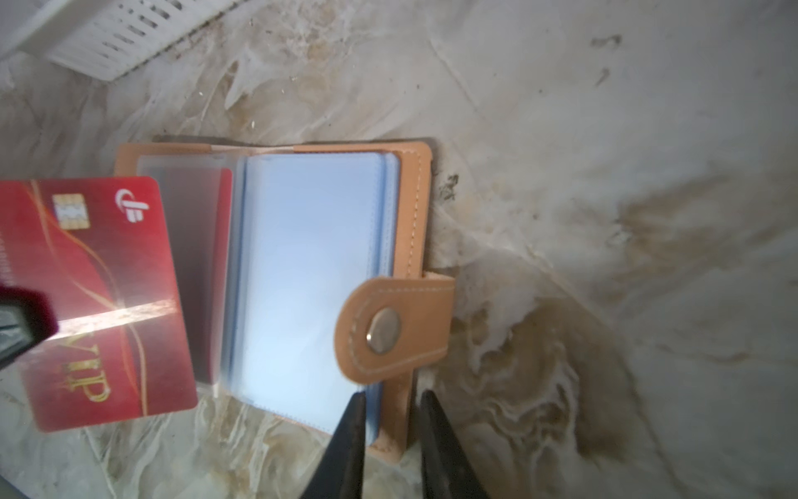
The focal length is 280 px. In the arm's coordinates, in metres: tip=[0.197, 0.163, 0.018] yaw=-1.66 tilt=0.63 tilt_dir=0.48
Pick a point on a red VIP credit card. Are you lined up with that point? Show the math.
Red VIP credit card: at (84, 241)
Going straight down, the gripper lands at: (397, 405)
Offset right in the picture ≈ -0.096 m
Offset up in the picture ≈ 0.052 m
Picture right, in the arm's axes = (cos(yaw), sin(yaw)) = (cos(-1.66), sin(-1.66)) = (-0.089, -0.996)
Picture up, in the arm's axes = (-sin(yaw), cos(yaw)) = (0.996, -0.089)
Move = offset right * picture right + offset up * picture up = -0.096 * (-0.089, -0.996) + 0.052 * (0.996, -0.089) = (0.060, 0.091) m
Goal = tip + move = (0.197, 0.163) + (0.060, 0.091) = (0.257, 0.254) m
Distance to move = sqrt(0.060^2 + 0.091^2) = 0.109 m
Lined up (within 0.02 m)? 0.109 >= 0.02, so no
